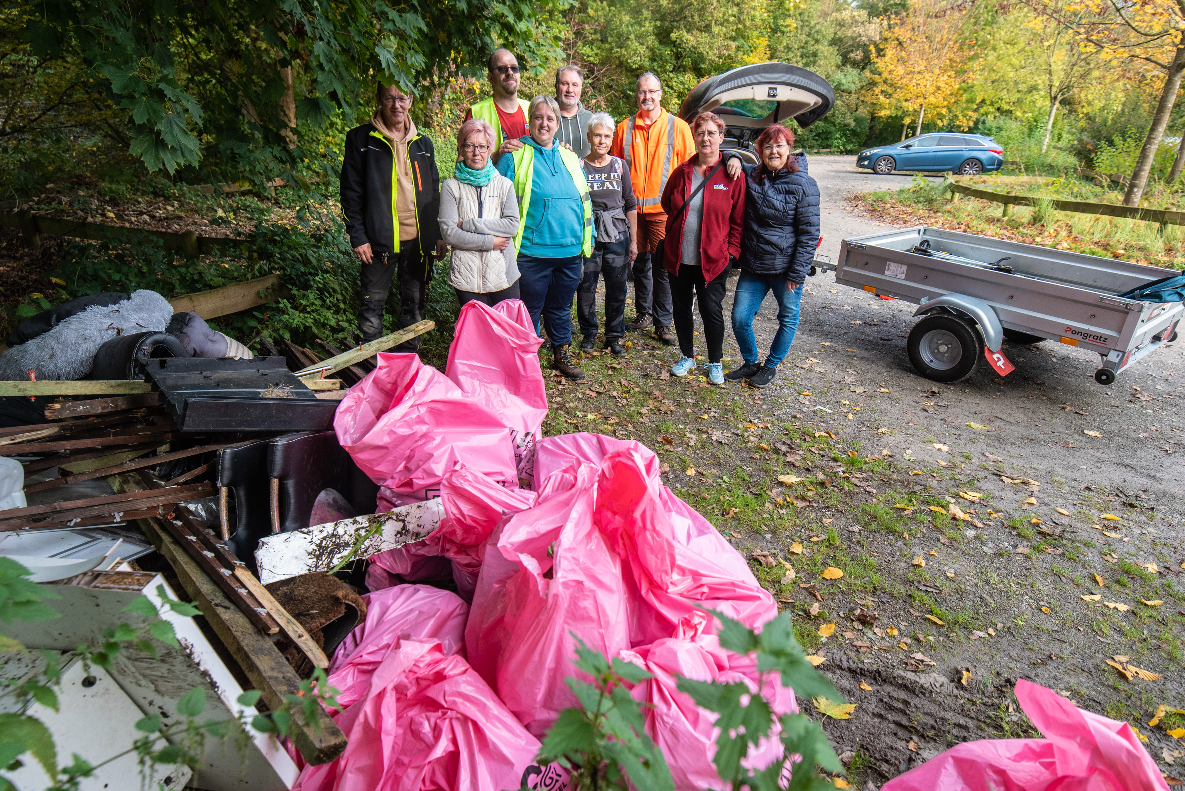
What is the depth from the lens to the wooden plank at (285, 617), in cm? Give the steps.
Edges: (237, 564), (326, 668)
Physical span across the view: about 42.2 cm
Span in the image = sqrt((326 - 237)^2 + (668 - 564)^2) = 137 px
Focal length: about 610 px
Distance = focal length * physical span / span in the image = 610 * 42.2 / 137 = 187.9 cm
